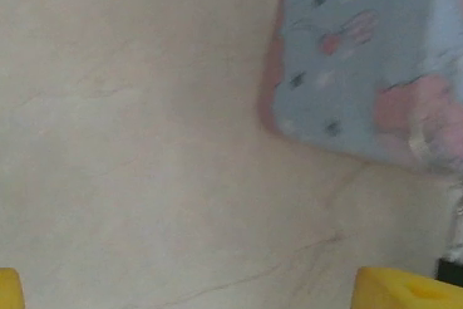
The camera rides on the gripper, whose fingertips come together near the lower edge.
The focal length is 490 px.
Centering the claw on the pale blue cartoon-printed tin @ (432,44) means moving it 6.8 cm right and 2.9 cm up.
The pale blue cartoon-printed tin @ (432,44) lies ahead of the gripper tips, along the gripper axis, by 6.2 cm.
